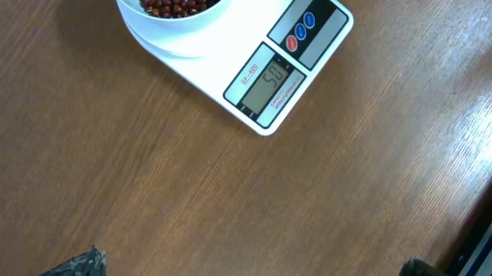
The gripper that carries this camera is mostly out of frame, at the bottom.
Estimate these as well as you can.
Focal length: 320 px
Input: For a student exercise: find the displacement, in the gripper frame, from the fingertips to the scale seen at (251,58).
Output: Left by 0.2 in, then up by 1.1 in, then forward by 9.8 in
Input: For a student exercise: find the displacement, in the gripper frame, from the fingertips to the red button.
Output: Right by 1.3 in, then up by 1.7 in, then forward by 10.3 in
